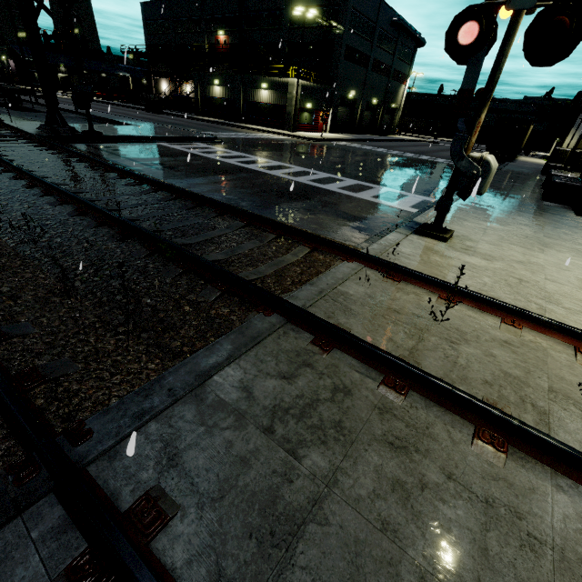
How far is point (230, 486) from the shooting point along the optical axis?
186 cm

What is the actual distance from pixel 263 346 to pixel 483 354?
2.44m

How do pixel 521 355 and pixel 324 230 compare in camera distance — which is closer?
pixel 521 355

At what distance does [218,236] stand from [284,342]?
3.13m

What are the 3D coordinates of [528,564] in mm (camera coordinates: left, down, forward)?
(-1374, 1579, 1682)

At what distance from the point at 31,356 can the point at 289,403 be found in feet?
7.75

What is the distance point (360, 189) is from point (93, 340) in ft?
34.8

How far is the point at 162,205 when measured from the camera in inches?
263

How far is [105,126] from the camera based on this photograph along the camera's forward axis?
58.2 feet

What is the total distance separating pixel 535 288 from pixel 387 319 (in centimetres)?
311

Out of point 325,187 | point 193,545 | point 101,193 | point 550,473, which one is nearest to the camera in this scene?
point 193,545

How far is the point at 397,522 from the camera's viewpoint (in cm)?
179

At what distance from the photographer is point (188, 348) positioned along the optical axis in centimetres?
301

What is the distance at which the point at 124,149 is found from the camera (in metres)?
13.3

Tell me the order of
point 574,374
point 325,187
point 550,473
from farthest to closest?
1. point 325,187
2. point 574,374
3. point 550,473

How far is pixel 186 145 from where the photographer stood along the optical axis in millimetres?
16422

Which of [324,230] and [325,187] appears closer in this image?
[324,230]

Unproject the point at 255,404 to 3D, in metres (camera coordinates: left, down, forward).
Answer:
(0.29, 0.93, 2.39)

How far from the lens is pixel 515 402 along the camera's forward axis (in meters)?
2.70

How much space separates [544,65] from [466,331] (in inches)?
195

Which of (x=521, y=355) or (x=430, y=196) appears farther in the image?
(x=430, y=196)

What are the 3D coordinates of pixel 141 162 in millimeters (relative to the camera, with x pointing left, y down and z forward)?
(5819, -5006, 11320)

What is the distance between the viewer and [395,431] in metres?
2.31
